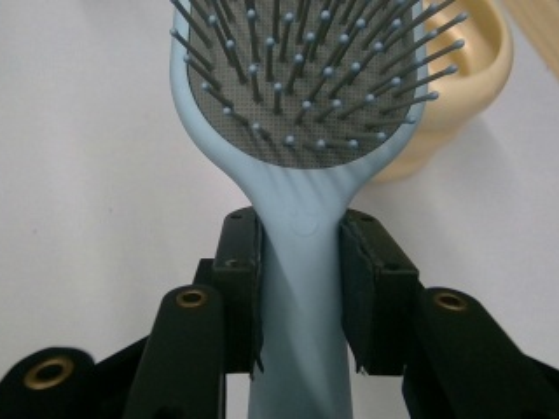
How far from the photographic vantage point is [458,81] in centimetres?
18.4

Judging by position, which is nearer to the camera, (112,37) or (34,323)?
(34,323)

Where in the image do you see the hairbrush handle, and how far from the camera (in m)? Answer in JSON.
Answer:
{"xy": [301, 254], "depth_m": 0.087}

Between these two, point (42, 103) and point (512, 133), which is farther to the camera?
point (512, 133)

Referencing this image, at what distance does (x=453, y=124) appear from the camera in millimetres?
201

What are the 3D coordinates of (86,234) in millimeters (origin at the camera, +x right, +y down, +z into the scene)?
(-121, 16, 231)

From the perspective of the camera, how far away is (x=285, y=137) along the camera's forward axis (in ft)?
0.287

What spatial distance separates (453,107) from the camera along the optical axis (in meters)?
0.187

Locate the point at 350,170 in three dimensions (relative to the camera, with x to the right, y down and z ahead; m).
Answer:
(0.016, -0.009, 0.090)

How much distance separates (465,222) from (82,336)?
0.847 feet

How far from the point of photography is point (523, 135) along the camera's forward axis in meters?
0.307

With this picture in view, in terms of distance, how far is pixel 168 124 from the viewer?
0.870ft

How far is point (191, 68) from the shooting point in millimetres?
83

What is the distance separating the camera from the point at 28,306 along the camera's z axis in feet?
0.699

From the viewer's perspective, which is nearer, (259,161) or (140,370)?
(140,370)

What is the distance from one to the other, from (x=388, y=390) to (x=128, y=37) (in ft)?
1.003

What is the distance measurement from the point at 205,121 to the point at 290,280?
0.040m

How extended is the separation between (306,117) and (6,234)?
224 mm
